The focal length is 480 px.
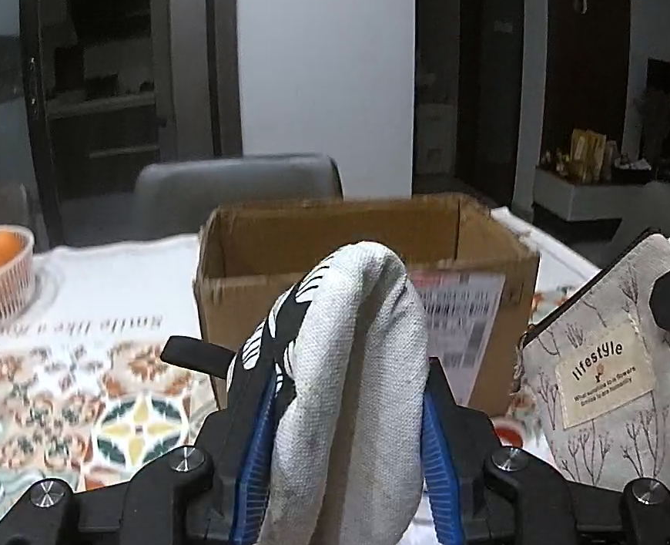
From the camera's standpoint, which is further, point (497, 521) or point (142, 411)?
point (142, 411)

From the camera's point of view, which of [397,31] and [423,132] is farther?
[423,132]

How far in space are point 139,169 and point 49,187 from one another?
5.842ft

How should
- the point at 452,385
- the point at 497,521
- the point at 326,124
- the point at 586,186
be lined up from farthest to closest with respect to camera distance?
the point at 586,186
the point at 326,124
the point at 452,385
the point at 497,521

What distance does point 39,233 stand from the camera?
154.7cm

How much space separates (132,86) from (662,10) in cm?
384.1

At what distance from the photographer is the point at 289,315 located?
109 mm

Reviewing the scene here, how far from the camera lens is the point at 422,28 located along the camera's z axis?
11.032ft

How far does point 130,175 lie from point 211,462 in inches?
137.75

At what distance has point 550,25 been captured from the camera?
2.172 m

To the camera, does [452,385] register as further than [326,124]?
No

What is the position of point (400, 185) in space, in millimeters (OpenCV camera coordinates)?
(233, -308, 1649)

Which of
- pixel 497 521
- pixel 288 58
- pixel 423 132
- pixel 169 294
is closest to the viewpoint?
pixel 497 521

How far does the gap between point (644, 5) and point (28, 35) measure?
3268 mm

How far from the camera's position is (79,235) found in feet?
8.573

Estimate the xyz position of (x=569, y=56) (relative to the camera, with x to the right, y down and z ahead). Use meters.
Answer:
(1.337, -1.220, 2.260)

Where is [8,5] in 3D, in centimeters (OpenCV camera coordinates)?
(-116.3, -91.8, 117.5)

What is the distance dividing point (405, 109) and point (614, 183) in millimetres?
1477

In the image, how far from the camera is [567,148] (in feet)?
8.167

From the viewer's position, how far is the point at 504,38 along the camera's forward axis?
8.865 ft

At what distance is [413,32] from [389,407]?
1567 mm

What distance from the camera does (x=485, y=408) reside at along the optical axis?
0.361 meters

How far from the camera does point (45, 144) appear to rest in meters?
1.415
